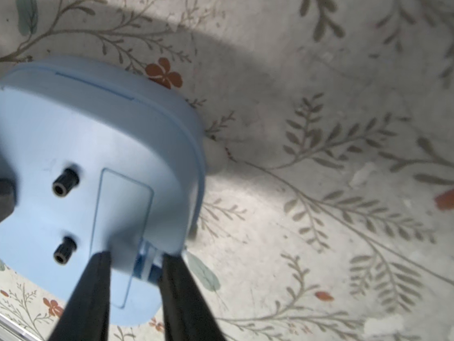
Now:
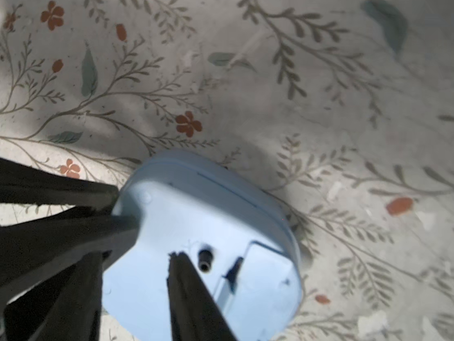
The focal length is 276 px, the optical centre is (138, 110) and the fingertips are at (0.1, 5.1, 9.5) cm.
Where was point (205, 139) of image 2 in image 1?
[185, 98]
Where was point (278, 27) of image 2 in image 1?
out of view
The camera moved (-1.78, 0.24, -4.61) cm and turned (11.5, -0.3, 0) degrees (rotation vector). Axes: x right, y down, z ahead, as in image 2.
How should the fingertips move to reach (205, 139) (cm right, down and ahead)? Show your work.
In image 1: (185, 98)
Lens distortion: small
Corrected for the turn = (185, 98) rotated by (-11.5, 0.3, 0) degrees = (187, 154)
Disparity in x = 187 - 205 = -18 px
Pixels from centre = 187 - 138 = 49 px
Depth = (focal length × move right - pixels from centre × move ahead) / disparity = (276 × (-1.78) - 49 × (-4.61)) / (-18) = (-491.28 - (-225.89)) / (-18) = -265.39 / (-18) = 14.7 cm
Right of the camera = (x - centre x) × depth / focal length = (205 - 138) × 14.7 / 276 = 3.6 cm
Down from the camera = (y - centre y) × depth / focal length = (139 - 110) × 14.7 / 276 = 1.5 cm
From the fingertips = (right, down, depth) - fingertips = (3.6, 1.5, 14.7) - (0.1, 5.1, 9.5) = (3.5, -3.6, 5.2) cm
Between the fingers? no
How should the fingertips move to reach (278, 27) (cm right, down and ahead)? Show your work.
In image 1: out of view, so can't triangulate
Depth by eye ≈ 13.2 cm
Right of the camera ≈ 6.7 cm
Down from the camera ≈ -3.7 cm
From the fingertips = (right, down, depth) - fingertips = (6.7, -3.7, 13.2) - (0.1, 5.1, 9.5) = (6.6, -8.8, 3.7) cm
Between the fingers? no
